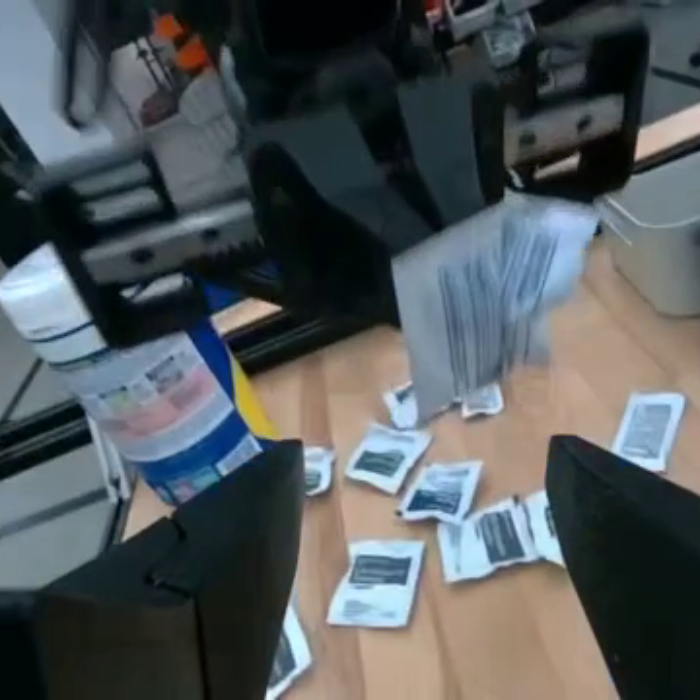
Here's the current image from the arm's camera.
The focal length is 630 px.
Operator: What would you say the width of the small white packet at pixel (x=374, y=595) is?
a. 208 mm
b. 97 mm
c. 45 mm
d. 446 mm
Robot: c. 45 mm
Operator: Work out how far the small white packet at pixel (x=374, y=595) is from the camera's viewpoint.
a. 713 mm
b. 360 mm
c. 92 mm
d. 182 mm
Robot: b. 360 mm
